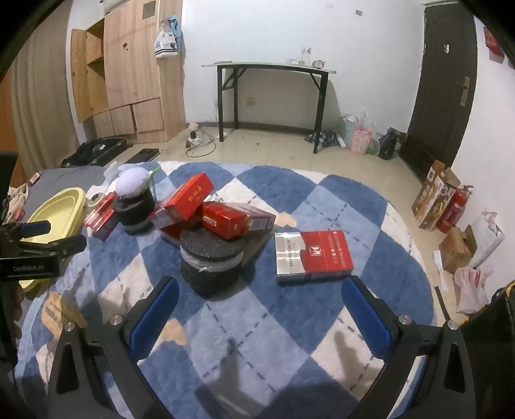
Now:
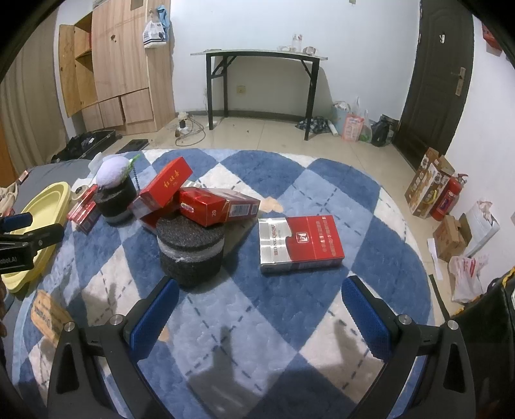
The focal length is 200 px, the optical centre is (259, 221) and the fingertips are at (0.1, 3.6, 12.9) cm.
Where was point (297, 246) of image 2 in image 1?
[311, 258]
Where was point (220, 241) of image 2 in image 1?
[240, 252]
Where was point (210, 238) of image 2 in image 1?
[232, 250]
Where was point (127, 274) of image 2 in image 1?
[146, 281]
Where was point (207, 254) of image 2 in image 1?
[228, 264]
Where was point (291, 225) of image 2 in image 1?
[304, 239]
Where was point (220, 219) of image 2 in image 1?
[240, 232]
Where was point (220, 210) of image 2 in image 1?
[241, 224]
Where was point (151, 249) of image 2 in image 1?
[170, 258]
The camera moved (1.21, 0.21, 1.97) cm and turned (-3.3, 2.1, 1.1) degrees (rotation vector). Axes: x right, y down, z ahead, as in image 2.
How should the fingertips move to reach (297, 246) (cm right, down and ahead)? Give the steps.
Match in image 1: (311, 258)
Lens distortion: small
Corrected for the turn = (311, 258) rotated by (3.3, -2.1, -1.1) degrees = (303, 245)
Parallax in x = 303 - 297 = 6 px, too small to triangulate
Estimated depth ≈ 23.2 cm
Right of the camera = (x - centre x) * depth / focal length = (297 - 259) * 23.2 / 200 = 4.4 cm
Down from the camera = (y - centre y) * depth / focal length = (246 - 221) * 23.2 / 200 = 2.9 cm
Offset = (right, down, depth) - fingertips = (4.4, 2.9, 23.2) - (0.1, 3.6, 12.9) = (4.3, -0.7, 10.3) cm
Would the fingertips close on that exact spot? no
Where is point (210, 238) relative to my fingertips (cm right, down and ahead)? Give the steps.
Match in image 1: (232, 250)
Lens distortion: too large to triangulate
Estimated depth ≈ 20.0 cm
Right of the camera = (x - centre x) * depth / focal length = (210 - 259) * 20.0 / 200 = -4.9 cm
Down from the camera = (y - centre y) * depth / focal length = (238 - 221) * 20.0 / 200 = 1.7 cm
Offset = (right, down, depth) - fingertips = (-4.9, 1.7, 20.0) - (0.1, 3.6, 12.9) = (-5.0, -1.9, 7.1) cm
Would the fingertips close on that exact spot? no
